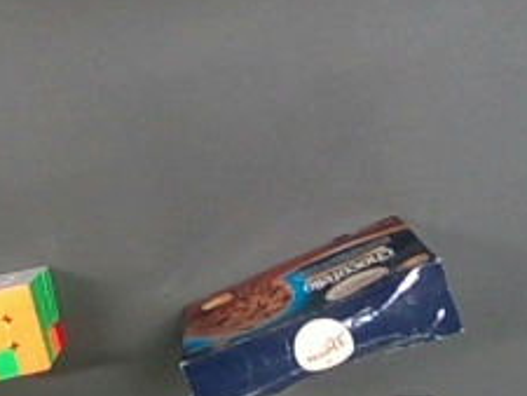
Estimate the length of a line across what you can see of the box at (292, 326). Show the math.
True span ≈ 15.5 cm
Edge pixels: (184, 369), (443, 267)
Span in pixels = √((443 − 184)² + (369 − 267)²) = 278 px
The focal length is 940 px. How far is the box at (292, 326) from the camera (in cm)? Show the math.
Depth = focal length × true span ÷ span in pixels = 940 × 15.5 ÷ 278 = 52.4 cm
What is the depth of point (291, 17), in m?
0.615
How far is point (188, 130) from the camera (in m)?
0.621
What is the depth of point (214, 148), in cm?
62.2
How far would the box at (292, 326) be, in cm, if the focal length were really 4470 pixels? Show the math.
Depth = focal length × true span ÷ span in pixels = 4470 × 15.5 ÷ 278 = 249.2 cm
